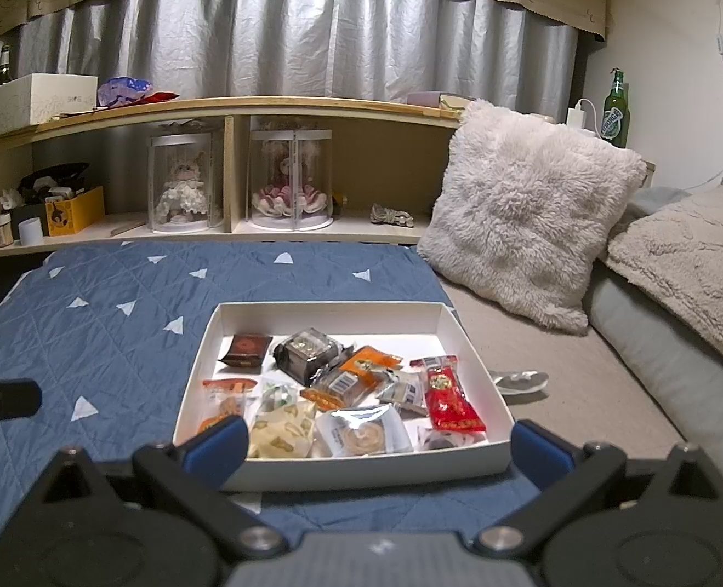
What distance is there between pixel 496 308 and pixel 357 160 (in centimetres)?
57.2

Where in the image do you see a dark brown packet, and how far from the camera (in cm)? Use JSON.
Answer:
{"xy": [245, 350], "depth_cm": 50.2}

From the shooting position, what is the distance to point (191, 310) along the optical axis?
587mm

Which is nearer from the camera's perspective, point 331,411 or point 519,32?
point 331,411

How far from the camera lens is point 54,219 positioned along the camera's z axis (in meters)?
0.800

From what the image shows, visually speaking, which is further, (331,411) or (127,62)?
(127,62)

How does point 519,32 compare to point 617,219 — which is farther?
point 519,32

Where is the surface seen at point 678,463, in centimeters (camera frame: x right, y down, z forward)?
(7.1, 3.7, 6.5)

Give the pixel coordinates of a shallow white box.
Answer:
(470, 339)

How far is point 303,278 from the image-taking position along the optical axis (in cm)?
70.5

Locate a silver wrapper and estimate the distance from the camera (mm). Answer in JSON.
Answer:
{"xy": [519, 380], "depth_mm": 501}

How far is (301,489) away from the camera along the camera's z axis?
0.327 m

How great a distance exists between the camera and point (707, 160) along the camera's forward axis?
0.641 metres

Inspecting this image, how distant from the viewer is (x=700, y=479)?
0.060 m

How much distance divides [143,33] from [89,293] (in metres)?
0.792

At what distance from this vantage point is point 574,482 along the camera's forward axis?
0.067m

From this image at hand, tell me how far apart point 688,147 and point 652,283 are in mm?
515

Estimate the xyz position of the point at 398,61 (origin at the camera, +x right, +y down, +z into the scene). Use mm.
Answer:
(92, -637, 986)

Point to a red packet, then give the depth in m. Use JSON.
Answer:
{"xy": [450, 402], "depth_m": 0.419}

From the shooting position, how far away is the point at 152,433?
0.374 meters

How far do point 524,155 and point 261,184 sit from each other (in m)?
0.569

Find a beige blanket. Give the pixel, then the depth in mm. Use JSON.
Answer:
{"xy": [722, 279], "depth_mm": 402}

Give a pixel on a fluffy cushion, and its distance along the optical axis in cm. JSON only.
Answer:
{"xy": [524, 213], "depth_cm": 64.5}
